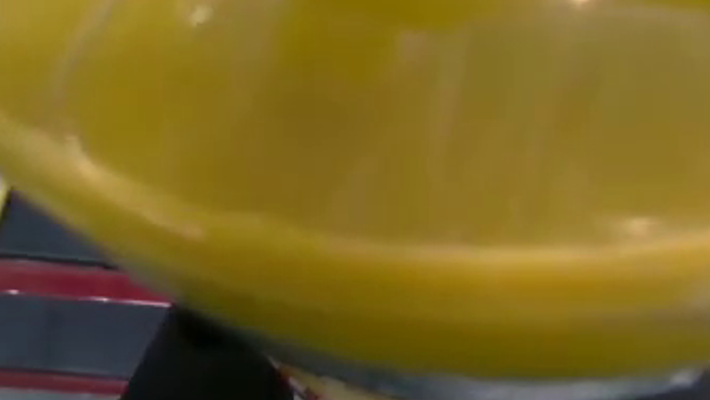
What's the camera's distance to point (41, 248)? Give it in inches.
I'd say 25.7 inches.
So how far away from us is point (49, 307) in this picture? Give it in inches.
Estimated at 39.7 inches.
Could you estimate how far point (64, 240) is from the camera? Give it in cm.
Approximately 65.7 centimeters.
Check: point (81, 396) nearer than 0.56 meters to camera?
no
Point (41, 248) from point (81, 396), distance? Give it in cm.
Somewhere around 52.7 centimeters.
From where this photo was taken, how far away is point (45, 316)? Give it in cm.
Roughly 100.7 centimeters.
